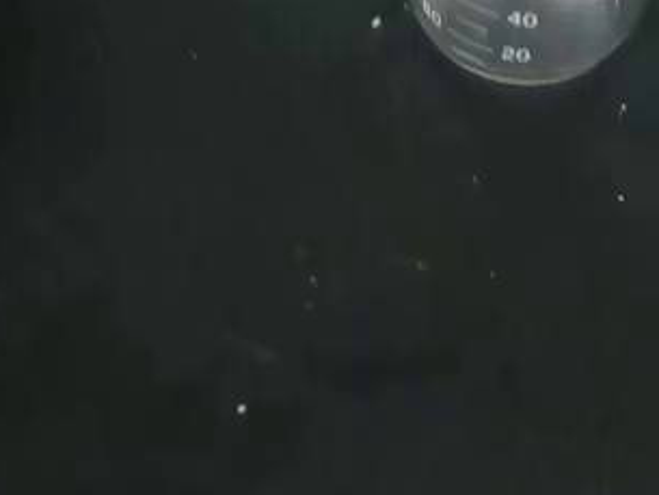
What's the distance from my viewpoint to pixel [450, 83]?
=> 10.5 inches
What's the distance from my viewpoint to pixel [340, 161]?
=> 10.2 inches
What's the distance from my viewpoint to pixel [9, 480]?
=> 9.3 inches
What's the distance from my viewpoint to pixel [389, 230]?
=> 10.0 inches
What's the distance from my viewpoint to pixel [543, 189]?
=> 10.1 inches
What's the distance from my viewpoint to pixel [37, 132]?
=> 10.4 inches
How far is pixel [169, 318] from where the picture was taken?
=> 9.7 inches
